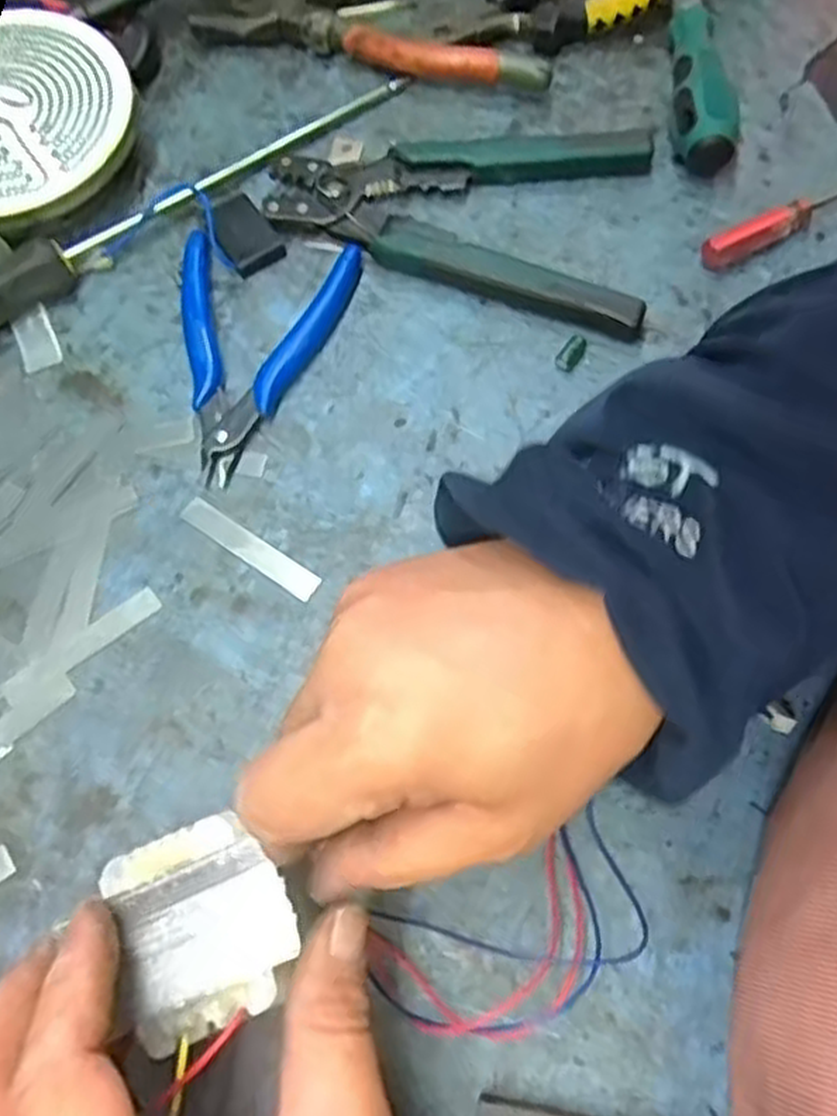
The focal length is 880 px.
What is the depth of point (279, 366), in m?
0.380
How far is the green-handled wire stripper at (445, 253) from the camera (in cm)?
42.0
